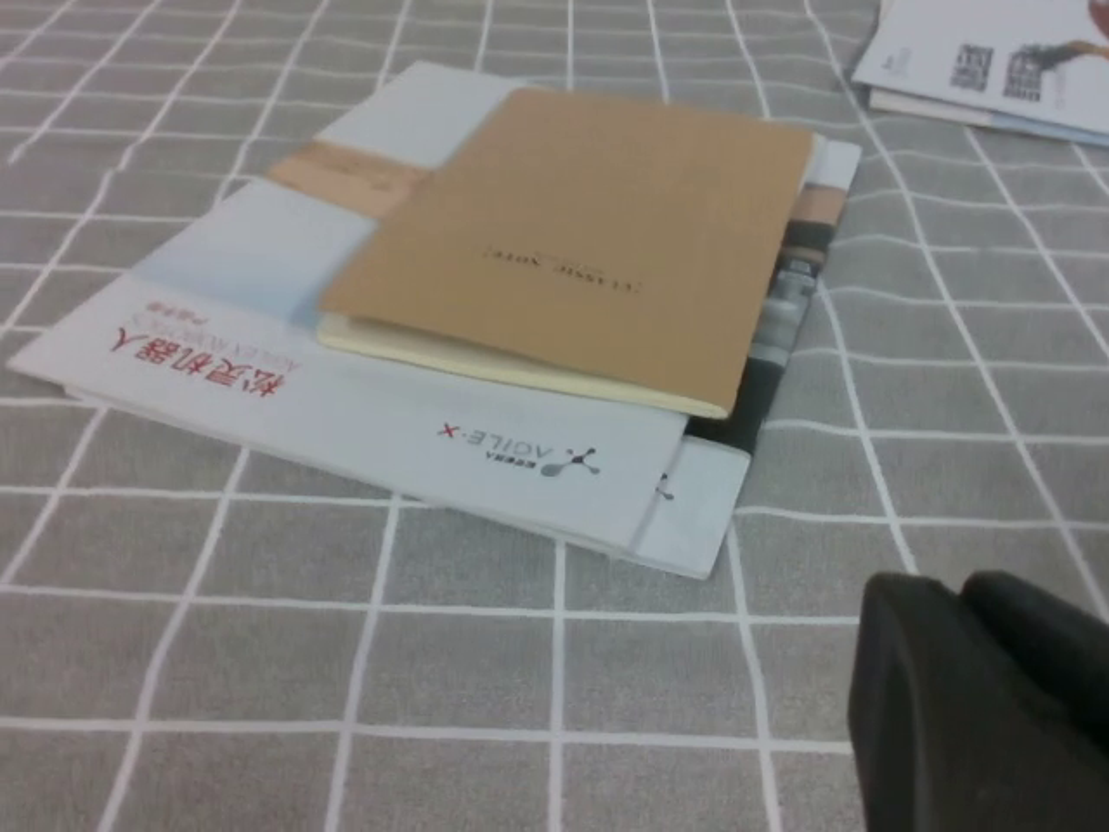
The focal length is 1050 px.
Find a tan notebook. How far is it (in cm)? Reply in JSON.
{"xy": [586, 252], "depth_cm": 38.7}
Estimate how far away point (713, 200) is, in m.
0.422
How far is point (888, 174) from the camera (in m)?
0.470
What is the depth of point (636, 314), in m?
0.358
